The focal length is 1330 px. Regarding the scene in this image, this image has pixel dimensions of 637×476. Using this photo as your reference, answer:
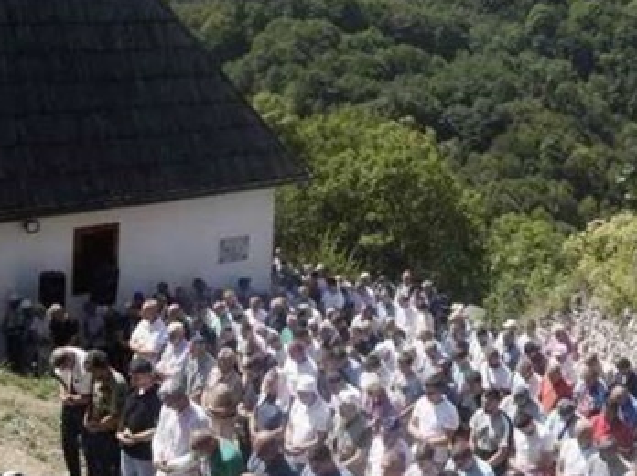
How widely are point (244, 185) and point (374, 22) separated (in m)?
34.1

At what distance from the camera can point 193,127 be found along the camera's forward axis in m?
19.5

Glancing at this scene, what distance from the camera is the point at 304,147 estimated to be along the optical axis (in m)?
35.0

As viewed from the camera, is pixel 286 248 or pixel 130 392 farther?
pixel 286 248

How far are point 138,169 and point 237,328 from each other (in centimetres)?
480

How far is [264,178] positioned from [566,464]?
10.5 m

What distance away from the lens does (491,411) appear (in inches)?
432

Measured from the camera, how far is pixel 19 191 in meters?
17.5

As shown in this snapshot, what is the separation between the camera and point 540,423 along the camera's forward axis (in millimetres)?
11182

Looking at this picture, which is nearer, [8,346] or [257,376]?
[257,376]

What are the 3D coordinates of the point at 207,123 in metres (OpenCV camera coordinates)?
(-1.63, -1.69, 19.77)

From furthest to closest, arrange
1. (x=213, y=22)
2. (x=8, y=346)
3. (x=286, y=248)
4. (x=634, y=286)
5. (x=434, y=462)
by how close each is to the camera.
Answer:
1. (x=213, y=22)
2. (x=286, y=248)
3. (x=634, y=286)
4. (x=8, y=346)
5. (x=434, y=462)

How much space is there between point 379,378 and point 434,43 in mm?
42488

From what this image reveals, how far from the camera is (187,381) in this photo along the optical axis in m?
12.6

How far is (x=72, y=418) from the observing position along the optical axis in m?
11.5

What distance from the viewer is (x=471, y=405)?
1241 centimetres

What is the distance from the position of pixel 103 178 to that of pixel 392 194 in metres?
15.2

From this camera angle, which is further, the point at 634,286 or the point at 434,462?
the point at 634,286

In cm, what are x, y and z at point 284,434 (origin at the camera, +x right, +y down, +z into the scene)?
(-27, 159, 1087)

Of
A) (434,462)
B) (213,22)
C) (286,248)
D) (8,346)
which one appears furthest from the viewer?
(213,22)

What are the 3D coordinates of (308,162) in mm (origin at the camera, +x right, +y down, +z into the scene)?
(-251, -1915, 33643)

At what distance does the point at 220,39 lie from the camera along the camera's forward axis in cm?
4784

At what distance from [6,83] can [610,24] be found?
39708 mm
